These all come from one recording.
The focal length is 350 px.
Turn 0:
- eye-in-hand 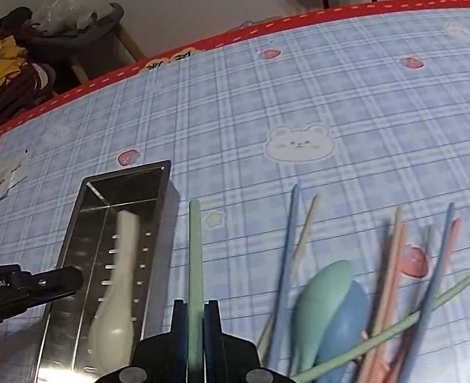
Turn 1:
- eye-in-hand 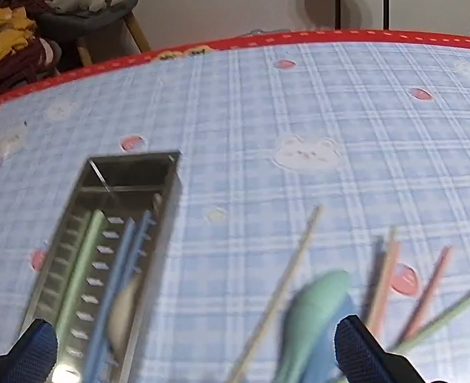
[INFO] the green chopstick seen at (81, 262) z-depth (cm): 27.5
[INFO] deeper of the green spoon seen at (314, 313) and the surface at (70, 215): surface at (70, 215)
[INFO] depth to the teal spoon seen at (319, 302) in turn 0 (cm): 20.5
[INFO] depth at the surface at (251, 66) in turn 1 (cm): 44.7
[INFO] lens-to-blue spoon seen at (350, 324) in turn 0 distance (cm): 19.8
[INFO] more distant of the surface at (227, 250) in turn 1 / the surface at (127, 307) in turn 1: surface at (227, 250) in turn 1
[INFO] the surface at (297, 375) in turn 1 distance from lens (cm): 19.6
